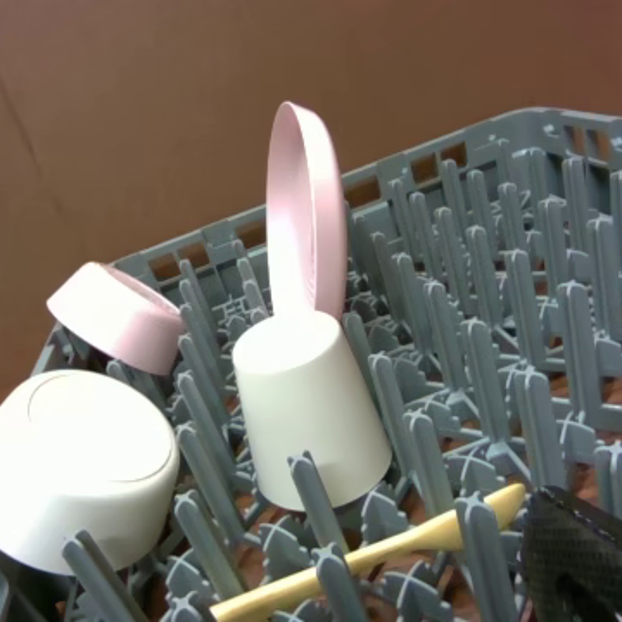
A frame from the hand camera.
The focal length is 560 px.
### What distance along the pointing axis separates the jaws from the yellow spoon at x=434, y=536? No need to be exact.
roughly 0.11 m

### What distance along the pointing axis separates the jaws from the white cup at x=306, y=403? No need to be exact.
roughly 0.15 m

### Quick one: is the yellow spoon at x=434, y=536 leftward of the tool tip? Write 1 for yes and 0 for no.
0

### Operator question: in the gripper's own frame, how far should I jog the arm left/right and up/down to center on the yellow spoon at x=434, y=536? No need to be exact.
right 0.08 m / down 0.12 m

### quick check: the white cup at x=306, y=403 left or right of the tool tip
right

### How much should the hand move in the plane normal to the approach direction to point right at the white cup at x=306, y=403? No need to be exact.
right 0.02 m / down 0.08 m

